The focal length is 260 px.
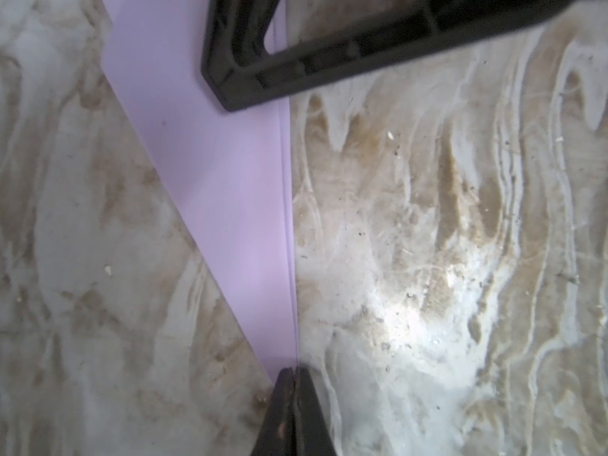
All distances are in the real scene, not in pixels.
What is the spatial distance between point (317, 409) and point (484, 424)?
74mm

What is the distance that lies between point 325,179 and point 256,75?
0.04 m

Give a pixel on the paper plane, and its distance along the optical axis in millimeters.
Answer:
(221, 178), 96 millimeters

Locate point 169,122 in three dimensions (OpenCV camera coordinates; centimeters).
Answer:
(-5.0, -3.6, 9.5)

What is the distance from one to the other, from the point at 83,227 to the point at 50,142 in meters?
0.03

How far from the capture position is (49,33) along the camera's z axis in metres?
0.10

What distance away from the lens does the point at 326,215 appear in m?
0.10

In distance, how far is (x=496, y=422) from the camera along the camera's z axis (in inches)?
3.86

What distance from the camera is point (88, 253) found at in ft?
0.31

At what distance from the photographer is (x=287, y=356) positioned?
9.6 centimetres

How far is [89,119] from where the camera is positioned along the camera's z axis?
0.10 m

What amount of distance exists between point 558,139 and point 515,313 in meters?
0.06

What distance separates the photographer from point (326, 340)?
0.10 meters

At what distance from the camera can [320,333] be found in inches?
3.79

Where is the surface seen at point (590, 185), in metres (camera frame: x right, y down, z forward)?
(0.107, -0.015, 0.100)
